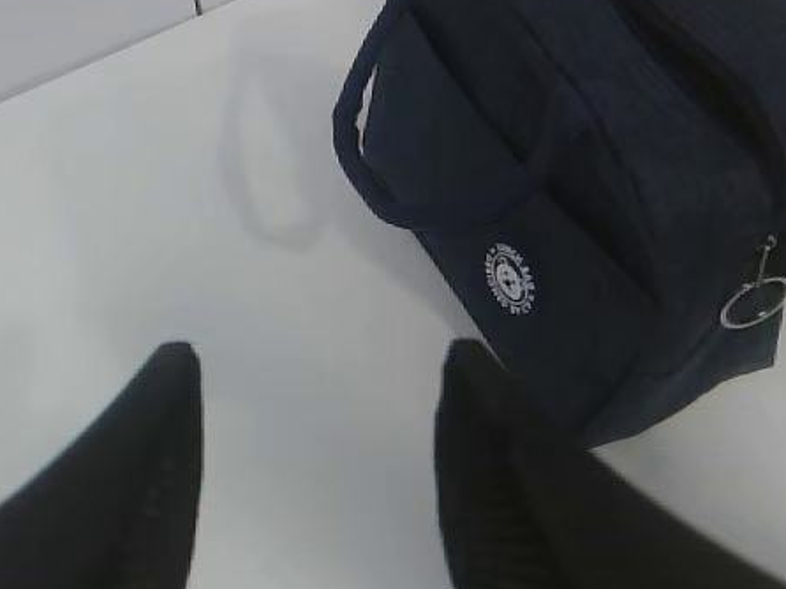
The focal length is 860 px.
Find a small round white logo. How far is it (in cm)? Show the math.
Position in the image: (513, 275)
Opposite edges: (493, 245), (527, 313)
Apparent size = sqrt((527 - 493)^2 + (313 - 245)^2) = 76 px
Actual size ≈ 3.2 cm
Depth = focal length * actual size / apparent size = 860 * 3.2 / 76 = 36.2 cm
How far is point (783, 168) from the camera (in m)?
0.29
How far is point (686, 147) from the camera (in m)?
0.29
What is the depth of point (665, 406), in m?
0.38
